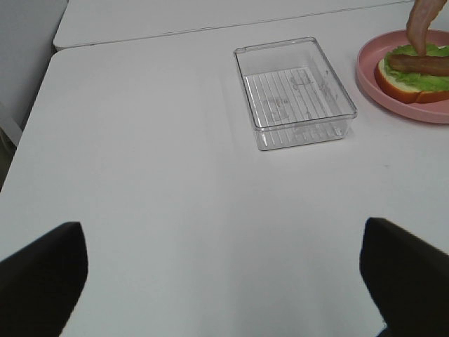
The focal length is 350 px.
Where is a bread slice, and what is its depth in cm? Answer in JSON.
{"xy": [401, 91], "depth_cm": 50.1}
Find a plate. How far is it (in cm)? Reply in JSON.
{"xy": [432, 112], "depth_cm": 46.3}
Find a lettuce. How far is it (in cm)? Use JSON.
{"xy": [423, 82], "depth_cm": 50.0}
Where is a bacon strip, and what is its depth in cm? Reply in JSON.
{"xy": [415, 28], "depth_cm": 48.3}
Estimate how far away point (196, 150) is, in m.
0.484
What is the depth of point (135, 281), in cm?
36.7
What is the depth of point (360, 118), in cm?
50.2
